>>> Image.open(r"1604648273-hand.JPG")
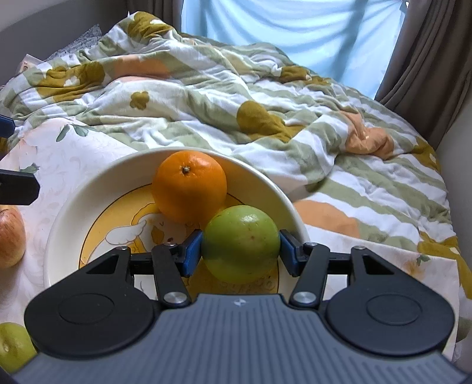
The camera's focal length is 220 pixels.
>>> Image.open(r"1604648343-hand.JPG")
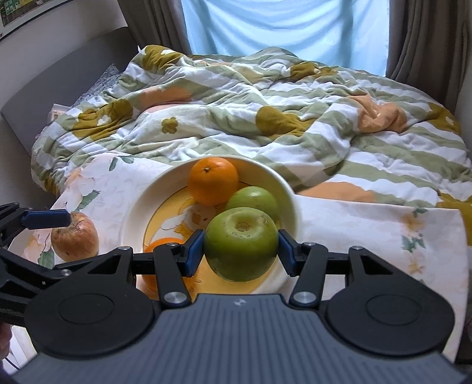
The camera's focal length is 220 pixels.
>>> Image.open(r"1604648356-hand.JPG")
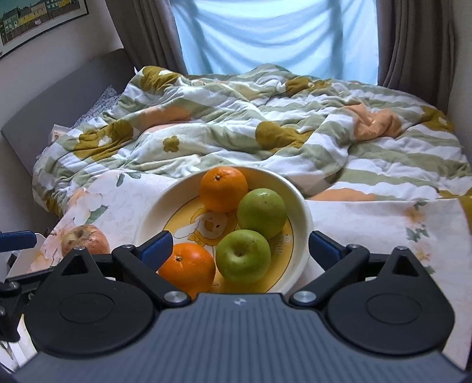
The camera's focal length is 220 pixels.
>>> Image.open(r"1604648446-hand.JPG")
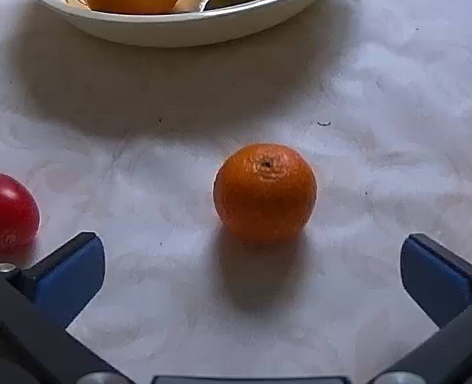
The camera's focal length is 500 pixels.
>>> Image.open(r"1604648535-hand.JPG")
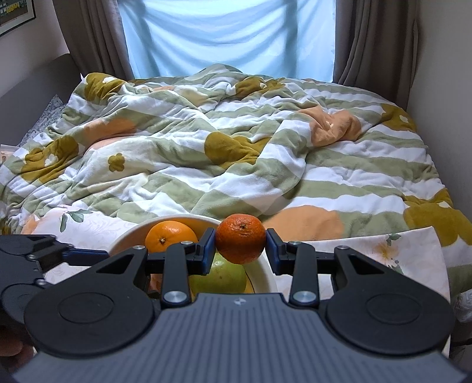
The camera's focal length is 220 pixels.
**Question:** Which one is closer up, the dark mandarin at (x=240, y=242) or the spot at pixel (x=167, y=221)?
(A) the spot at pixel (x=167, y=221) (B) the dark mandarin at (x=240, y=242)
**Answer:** B

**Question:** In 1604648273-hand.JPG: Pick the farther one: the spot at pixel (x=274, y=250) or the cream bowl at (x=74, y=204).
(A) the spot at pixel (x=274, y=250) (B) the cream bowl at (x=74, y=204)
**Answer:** B

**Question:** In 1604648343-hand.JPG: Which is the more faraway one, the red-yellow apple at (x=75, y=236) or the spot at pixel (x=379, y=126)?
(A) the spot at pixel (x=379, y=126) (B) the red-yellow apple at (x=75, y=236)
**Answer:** A

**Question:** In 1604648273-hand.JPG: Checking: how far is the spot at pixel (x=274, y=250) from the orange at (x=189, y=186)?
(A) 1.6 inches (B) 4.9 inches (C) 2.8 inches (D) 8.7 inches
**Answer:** C

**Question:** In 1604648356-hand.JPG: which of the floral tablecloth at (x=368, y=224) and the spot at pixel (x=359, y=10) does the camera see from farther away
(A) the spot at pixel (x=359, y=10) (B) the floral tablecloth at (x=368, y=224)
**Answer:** A

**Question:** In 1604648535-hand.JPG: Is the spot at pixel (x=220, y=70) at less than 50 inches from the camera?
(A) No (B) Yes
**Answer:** B

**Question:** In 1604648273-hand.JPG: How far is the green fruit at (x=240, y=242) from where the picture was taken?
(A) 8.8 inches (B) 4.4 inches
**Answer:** B

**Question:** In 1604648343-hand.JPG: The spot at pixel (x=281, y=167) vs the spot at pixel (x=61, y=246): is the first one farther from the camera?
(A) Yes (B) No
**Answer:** A

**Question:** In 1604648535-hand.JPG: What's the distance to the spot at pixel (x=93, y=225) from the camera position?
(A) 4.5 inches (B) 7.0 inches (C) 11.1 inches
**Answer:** C

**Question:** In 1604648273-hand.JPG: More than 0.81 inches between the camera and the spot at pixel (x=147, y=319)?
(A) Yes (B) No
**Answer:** A

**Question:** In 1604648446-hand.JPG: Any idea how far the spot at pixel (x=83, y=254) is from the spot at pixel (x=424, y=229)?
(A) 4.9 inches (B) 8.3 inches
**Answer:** A

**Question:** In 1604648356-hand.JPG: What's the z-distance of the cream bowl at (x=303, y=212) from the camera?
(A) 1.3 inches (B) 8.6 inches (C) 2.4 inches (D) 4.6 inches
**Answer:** B

